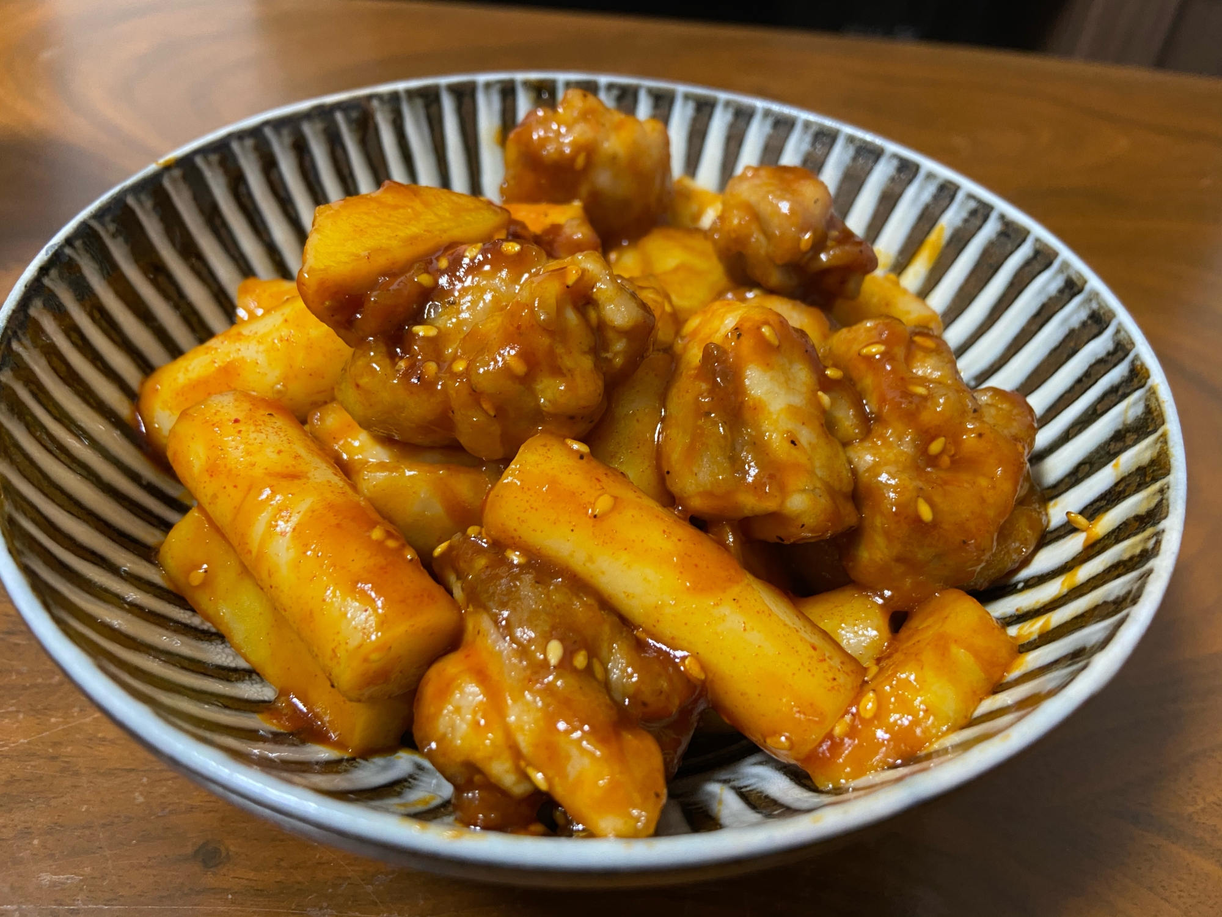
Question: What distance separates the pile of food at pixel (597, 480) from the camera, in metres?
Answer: 0.180 metres

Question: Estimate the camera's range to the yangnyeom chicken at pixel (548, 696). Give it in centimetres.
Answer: 16.0 centimetres

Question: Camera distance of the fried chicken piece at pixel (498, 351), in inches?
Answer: 7.0 inches

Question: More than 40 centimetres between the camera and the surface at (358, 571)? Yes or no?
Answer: no

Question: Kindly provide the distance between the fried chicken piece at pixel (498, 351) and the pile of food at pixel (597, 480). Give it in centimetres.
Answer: 2.5 centimetres

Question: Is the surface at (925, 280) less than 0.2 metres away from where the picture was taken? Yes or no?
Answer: no

